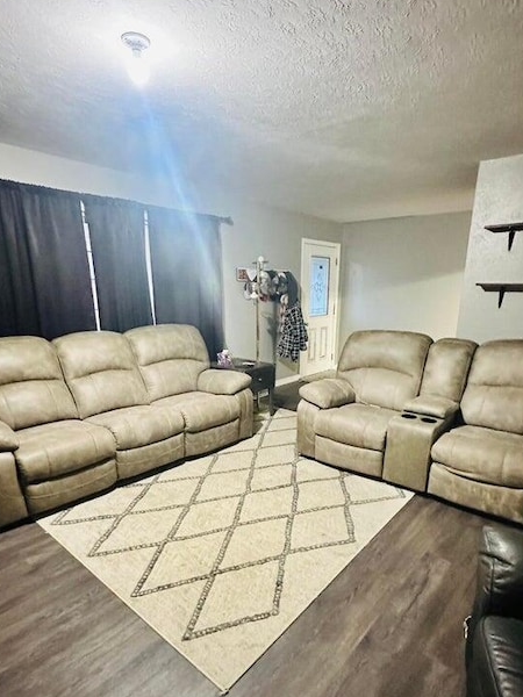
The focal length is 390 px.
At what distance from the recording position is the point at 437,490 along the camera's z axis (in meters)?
2.52

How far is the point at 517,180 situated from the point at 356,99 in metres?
1.76

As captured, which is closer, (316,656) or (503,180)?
(316,656)

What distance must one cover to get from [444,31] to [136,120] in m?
1.75

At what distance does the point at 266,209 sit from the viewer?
5.20 metres

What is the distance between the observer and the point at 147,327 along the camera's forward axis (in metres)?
3.91

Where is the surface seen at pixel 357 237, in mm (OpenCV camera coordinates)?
(1529, -1677, 6504)

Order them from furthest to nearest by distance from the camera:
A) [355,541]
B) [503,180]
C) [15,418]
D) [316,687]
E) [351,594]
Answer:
[503,180], [15,418], [355,541], [351,594], [316,687]

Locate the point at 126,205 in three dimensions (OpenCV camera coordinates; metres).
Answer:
(-1.21, -1.24, 3.79)

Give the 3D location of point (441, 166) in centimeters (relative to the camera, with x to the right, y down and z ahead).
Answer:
(150, -147, 349)

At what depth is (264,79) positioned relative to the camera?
212cm

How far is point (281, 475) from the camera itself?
2919mm

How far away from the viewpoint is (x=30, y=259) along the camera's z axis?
3232 millimetres

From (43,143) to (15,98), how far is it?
796 millimetres

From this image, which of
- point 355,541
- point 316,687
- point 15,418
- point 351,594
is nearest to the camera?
point 316,687

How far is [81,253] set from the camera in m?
3.53

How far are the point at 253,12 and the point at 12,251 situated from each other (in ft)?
7.94

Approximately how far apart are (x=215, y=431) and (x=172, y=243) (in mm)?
2008

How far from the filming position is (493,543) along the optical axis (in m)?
1.15

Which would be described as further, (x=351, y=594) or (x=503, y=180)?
(x=503, y=180)

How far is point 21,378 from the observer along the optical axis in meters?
2.90

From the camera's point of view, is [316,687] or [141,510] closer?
[316,687]

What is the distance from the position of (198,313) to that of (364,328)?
321 cm
